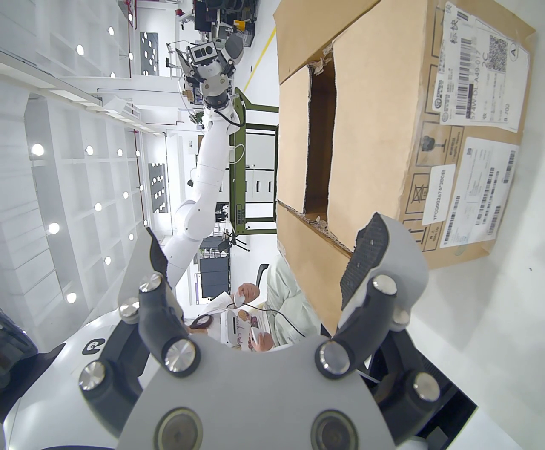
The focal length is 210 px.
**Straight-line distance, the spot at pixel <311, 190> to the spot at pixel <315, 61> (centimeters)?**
18.6

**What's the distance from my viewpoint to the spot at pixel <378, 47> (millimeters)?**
156

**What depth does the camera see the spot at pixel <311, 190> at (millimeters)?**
345

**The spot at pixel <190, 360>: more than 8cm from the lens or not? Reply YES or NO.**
NO

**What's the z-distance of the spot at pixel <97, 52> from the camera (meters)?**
4.467

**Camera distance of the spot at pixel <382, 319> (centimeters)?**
6.3

